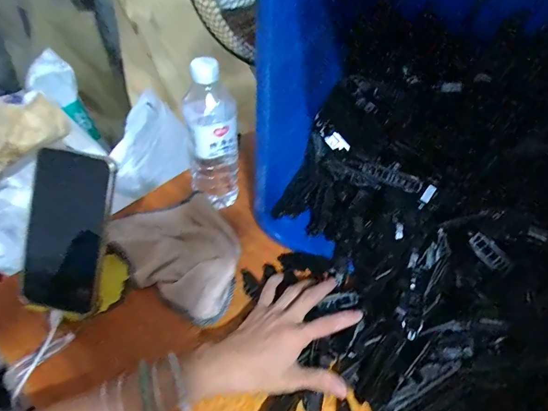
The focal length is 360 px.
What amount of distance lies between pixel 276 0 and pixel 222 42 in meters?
0.362

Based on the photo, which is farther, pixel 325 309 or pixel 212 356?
pixel 325 309

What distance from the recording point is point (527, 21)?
38.1cm

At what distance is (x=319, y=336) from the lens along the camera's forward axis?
359 millimetres

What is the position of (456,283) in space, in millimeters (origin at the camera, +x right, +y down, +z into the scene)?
(198, 85, 391)

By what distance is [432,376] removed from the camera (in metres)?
0.337

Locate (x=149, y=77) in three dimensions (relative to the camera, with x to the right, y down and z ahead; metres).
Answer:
(-0.380, -0.390, 1.095)

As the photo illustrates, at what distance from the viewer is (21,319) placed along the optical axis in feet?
1.411

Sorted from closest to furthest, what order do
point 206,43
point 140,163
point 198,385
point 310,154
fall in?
point 198,385 < point 310,154 < point 140,163 < point 206,43

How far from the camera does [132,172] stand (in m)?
0.711

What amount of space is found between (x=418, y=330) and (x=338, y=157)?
244 mm

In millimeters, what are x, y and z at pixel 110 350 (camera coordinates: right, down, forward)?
(-187, 165, 406)

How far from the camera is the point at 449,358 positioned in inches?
13.50

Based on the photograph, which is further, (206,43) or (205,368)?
(206,43)

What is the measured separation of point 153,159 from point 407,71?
1.697 feet

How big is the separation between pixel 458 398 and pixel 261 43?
0.367 m

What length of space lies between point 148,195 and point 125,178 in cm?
18.9

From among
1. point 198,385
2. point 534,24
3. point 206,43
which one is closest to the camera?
point 198,385

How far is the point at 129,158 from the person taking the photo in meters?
0.696

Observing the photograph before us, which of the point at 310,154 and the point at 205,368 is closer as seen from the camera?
the point at 205,368

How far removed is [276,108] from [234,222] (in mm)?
231

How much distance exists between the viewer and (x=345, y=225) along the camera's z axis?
1.555 ft

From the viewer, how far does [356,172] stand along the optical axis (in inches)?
19.01
